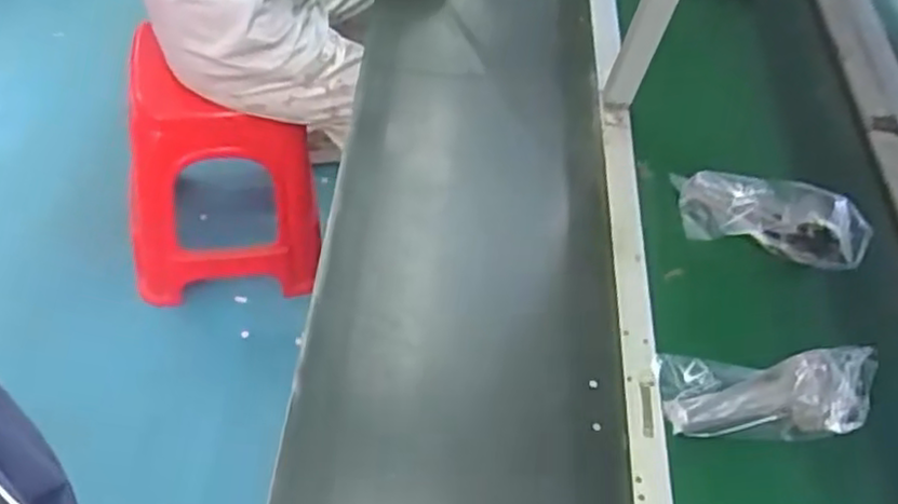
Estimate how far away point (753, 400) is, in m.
0.654
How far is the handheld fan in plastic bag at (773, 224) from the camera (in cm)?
81.1
